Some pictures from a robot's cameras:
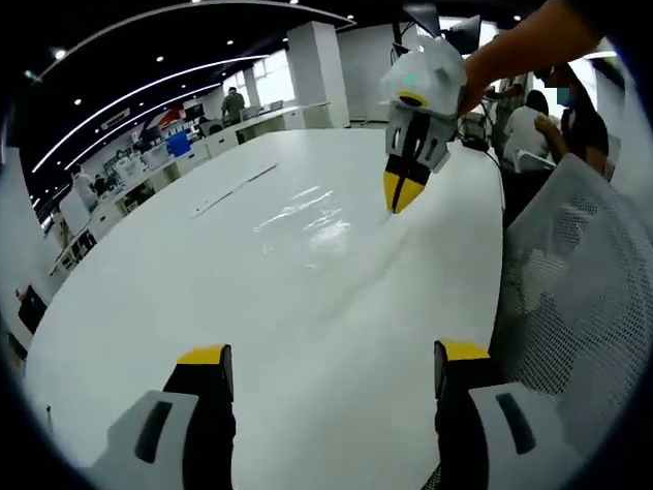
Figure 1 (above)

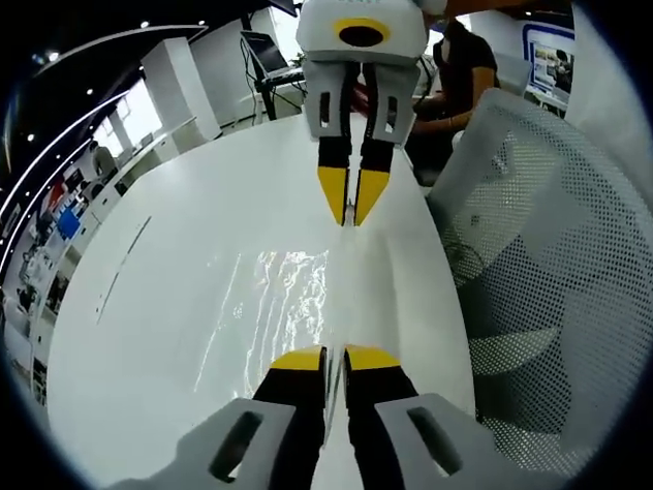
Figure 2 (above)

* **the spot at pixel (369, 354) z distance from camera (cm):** 9.3
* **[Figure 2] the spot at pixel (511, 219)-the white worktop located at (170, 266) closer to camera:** spot at pixel (511, 219)
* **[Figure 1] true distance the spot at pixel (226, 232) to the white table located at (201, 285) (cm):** 12.9
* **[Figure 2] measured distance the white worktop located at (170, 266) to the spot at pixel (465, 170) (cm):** 42.7
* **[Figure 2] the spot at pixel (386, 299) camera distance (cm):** 18.7
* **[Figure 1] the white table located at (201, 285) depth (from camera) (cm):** 27.9
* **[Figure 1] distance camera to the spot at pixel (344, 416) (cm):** 13.7
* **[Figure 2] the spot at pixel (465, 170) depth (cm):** 20.4
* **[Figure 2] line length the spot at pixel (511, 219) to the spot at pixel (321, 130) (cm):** 19.5
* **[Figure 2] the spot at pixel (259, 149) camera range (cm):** 49.4
